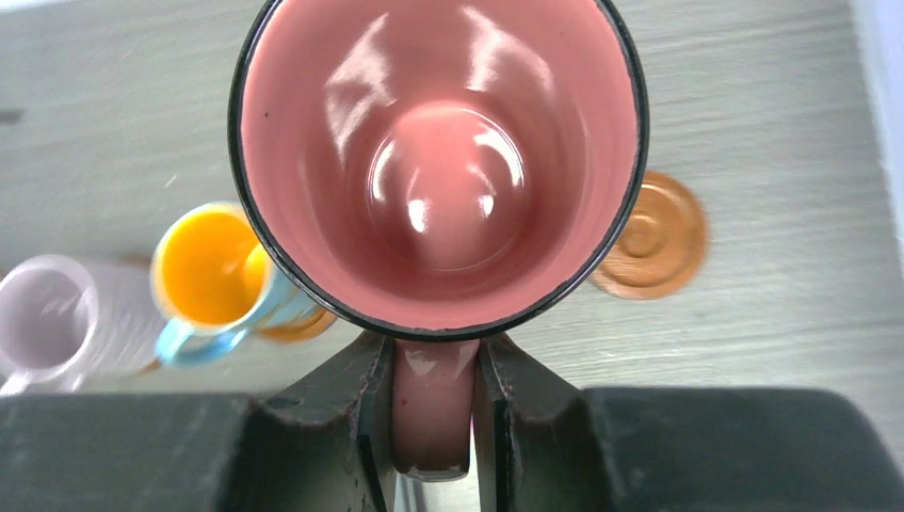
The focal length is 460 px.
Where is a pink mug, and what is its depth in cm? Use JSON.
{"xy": [440, 120], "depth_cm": 14.4}
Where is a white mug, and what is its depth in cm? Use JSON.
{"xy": [58, 299], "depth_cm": 39.6}
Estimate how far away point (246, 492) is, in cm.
3.8
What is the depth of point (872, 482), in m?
0.030
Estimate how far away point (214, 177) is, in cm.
44.1
